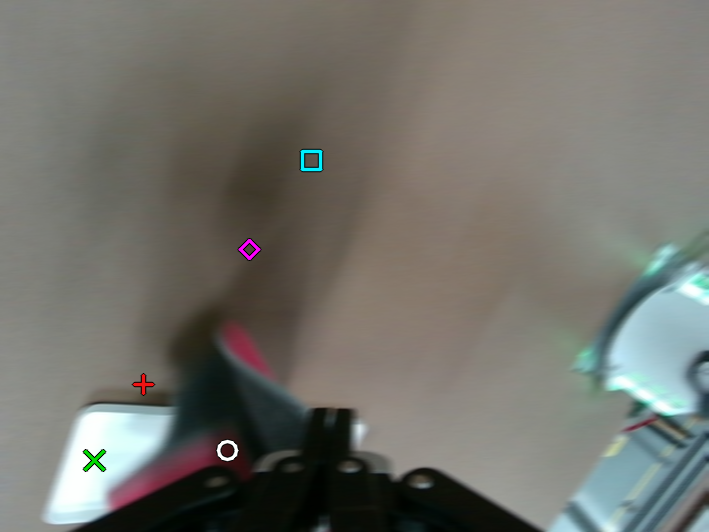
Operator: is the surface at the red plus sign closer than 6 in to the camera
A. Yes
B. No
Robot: B
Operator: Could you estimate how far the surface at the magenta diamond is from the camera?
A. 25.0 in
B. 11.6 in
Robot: B
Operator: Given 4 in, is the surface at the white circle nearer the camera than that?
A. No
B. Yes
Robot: A
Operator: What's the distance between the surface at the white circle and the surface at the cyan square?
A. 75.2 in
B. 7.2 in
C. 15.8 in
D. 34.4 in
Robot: B
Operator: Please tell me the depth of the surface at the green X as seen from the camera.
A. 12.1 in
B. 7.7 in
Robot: A
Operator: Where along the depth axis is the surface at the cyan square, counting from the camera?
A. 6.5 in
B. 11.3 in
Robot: B
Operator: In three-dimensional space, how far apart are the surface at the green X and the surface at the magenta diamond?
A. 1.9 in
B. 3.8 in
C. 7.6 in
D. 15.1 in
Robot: C
